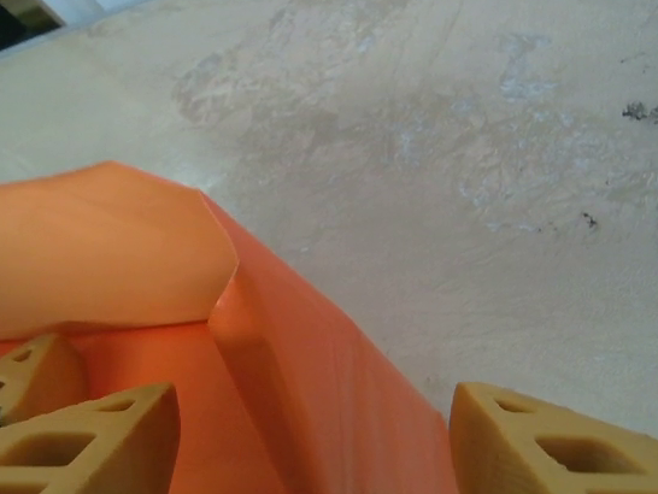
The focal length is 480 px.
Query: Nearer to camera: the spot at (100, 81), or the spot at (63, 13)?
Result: The spot at (100, 81).
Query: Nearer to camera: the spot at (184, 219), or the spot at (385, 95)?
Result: The spot at (184, 219).
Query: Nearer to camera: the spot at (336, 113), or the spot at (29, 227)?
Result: The spot at (29, 227).
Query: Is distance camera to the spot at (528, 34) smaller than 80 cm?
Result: Yes.
